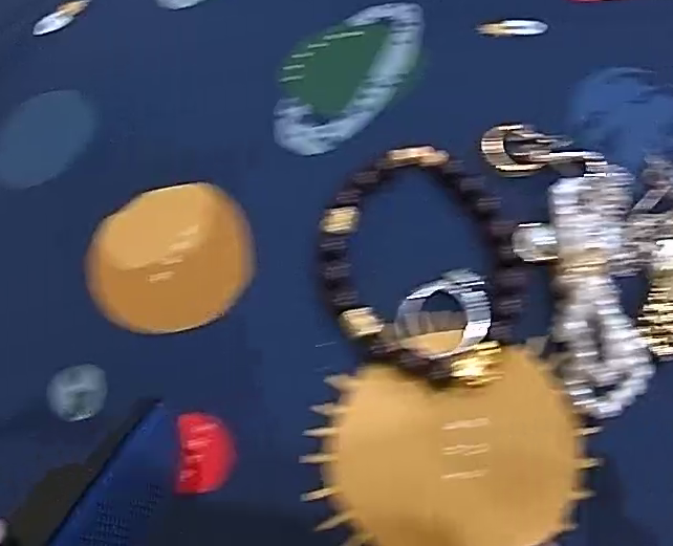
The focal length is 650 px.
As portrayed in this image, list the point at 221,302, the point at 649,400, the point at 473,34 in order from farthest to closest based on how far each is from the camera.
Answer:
the point at 473,34
the point at 221,302
the point at 649,400

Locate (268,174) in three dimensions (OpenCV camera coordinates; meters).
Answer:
(-0.020, -0.029, 0.190)

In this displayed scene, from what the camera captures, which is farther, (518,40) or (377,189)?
(518,40)

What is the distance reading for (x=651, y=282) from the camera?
163 mm

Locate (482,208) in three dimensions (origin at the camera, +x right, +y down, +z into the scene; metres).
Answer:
(0.041, -0.018, 0.178)

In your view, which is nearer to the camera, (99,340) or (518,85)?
(99,340)

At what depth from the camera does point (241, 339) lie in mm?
167

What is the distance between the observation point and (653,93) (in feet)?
0.643

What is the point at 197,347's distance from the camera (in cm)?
16.6

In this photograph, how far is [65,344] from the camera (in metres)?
0.168

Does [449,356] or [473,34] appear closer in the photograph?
[449,356]

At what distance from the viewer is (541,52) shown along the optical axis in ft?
0.678

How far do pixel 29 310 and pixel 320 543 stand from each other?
0.339 ft

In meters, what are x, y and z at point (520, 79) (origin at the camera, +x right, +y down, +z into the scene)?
(0.060, -0.064, 0.201)

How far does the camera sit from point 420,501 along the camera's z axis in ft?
0.476

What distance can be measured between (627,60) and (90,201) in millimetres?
188

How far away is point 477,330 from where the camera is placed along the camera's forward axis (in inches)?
6.42

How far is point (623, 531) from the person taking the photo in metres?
0.137

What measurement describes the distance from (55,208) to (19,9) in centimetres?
11.5

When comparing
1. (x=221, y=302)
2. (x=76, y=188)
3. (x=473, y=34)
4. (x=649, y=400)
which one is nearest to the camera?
(x=649, y=400)

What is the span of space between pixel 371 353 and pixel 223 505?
54 mm

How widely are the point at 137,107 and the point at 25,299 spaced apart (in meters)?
0.074
